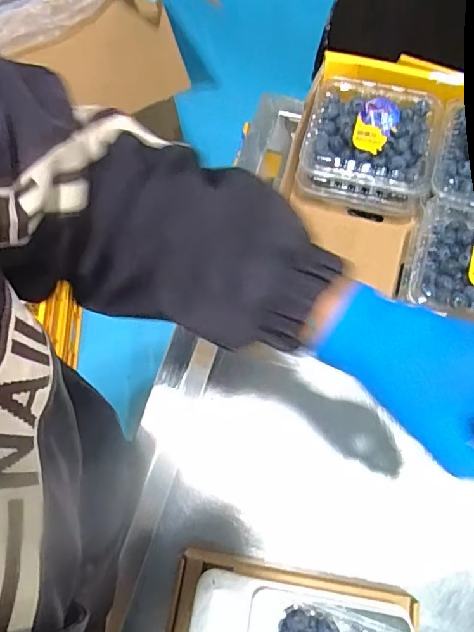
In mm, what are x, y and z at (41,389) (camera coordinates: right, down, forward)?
(-83, 31, 202)

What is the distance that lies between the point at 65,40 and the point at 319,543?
118.7 cm

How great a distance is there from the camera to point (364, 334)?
0.866 ft

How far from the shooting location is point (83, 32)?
3.693 feet

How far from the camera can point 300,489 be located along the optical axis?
27.65 inches

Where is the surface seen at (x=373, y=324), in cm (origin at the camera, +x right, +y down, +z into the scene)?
(7.5, 0.5, 26.4)

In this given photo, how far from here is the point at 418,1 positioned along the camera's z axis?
4.640ft

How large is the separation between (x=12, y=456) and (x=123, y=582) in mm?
359

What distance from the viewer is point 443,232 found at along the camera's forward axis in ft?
1.446

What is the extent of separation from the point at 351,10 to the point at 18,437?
5.941ft

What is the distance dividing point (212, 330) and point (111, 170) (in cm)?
11.0

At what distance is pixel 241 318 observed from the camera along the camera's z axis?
0.895ft

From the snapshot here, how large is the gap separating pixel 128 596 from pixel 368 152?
497 millimetres

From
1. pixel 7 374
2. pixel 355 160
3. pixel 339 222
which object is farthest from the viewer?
pixel 339 222

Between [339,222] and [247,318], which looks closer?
[247,318]

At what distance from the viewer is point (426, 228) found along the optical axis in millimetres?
444

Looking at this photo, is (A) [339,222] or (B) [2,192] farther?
(A) [339,222]

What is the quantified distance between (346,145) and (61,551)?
16.76 inches

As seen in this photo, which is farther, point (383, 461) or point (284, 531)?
point (284, 531)

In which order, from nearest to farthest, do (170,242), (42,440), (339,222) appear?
(42,440) < (170,242) < (339,222)

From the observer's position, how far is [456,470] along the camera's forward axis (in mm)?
270

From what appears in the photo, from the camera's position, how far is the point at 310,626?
1.224ft

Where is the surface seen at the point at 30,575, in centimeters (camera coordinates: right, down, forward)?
(-7.9, 10.0, 18.4)
